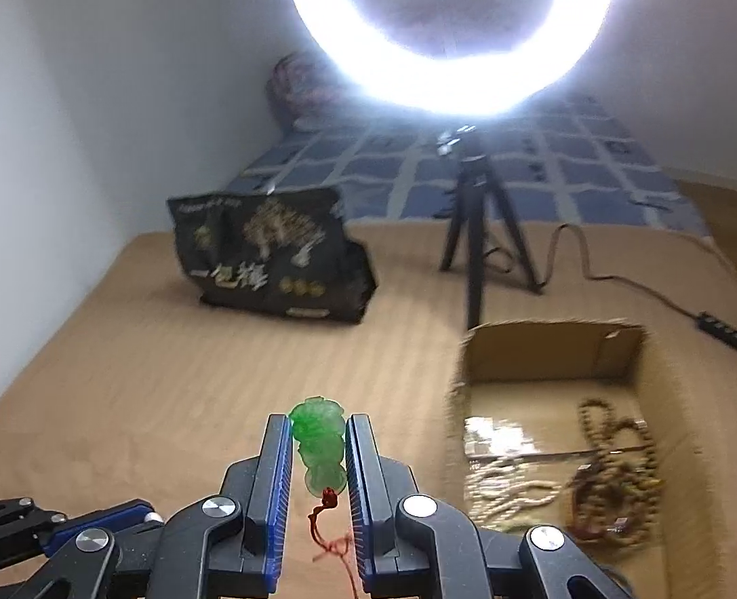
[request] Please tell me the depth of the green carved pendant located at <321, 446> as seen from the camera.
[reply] 4 inches
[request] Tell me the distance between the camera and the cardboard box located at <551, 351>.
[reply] 13 inches
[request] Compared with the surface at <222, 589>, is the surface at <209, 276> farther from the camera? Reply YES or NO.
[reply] YES
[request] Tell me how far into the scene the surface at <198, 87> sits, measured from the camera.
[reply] 32 inches
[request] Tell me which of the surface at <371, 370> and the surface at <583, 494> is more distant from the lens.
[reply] The surface at <371, 370>
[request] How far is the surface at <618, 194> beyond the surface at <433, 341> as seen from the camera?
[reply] 8 inches
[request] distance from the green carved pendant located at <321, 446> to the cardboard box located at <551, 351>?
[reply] 11 inches
